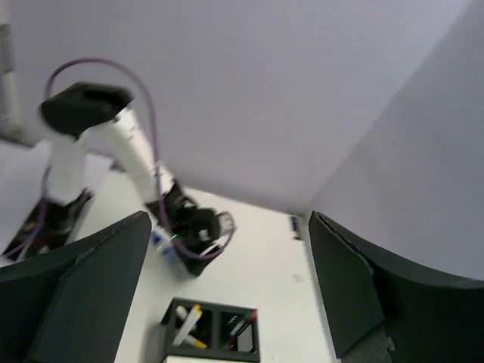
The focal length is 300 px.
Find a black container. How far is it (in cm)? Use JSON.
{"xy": [215, 333], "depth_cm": 58.6}
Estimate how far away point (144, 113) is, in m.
0.87
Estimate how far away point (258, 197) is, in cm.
112.5
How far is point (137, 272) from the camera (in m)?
0.13
